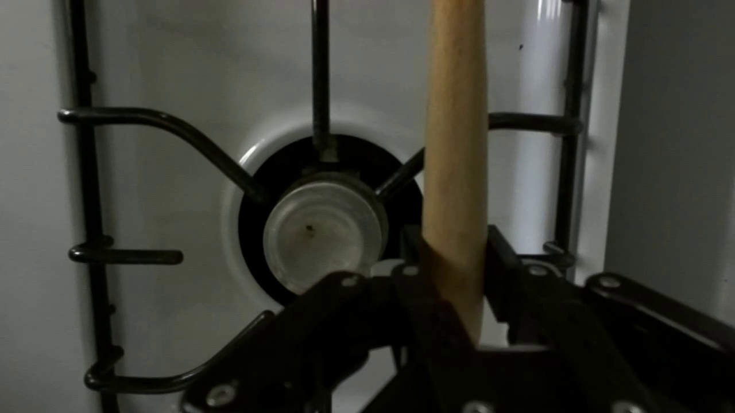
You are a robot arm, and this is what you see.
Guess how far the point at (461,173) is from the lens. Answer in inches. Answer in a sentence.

The estimated depth of the point at (461,173) from the camera is 5.9 inches.

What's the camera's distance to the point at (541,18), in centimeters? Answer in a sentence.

The point at (541,18) has a depth from the camera of 21.0 centimeters.

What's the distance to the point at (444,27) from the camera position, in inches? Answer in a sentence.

The range from the camera to the point at (444,27) is 5.8 inches.

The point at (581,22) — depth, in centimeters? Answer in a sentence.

The range from the camera to the point at (581,22) is 19.1 centimeters.

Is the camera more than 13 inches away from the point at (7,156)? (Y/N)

N

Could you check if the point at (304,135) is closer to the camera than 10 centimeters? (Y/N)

N

